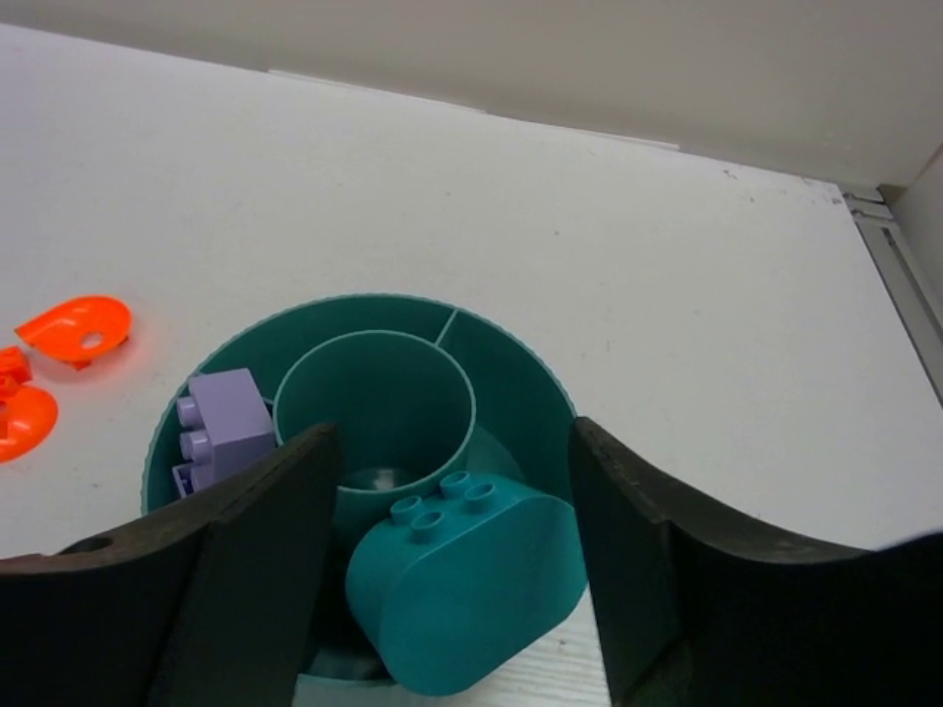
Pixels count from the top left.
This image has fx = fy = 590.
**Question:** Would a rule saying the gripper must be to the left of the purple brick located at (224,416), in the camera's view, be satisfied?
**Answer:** no

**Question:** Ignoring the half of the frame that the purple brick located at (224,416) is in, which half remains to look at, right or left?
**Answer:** right

